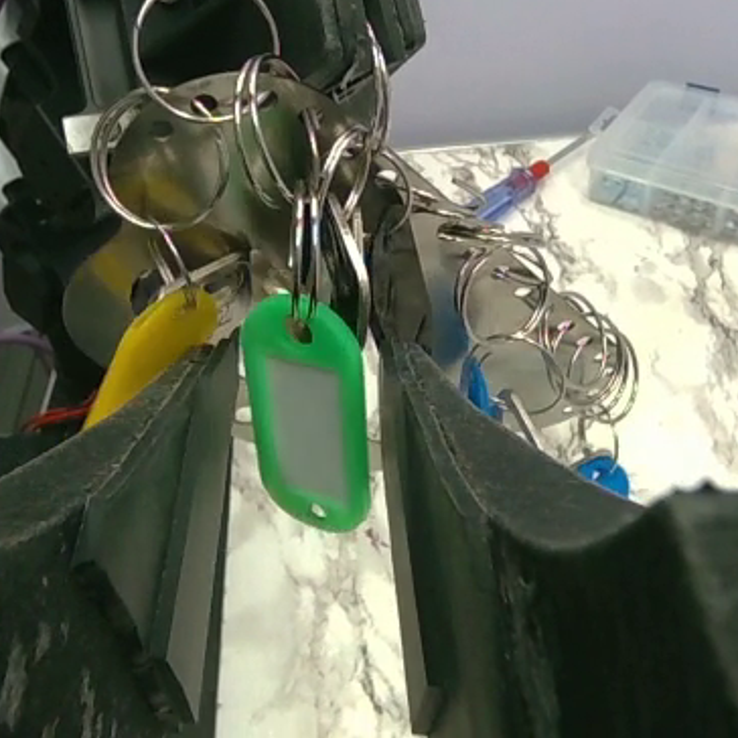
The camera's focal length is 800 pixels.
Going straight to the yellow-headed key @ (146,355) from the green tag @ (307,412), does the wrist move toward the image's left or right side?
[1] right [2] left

2

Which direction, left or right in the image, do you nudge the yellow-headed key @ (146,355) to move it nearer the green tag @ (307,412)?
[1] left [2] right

2

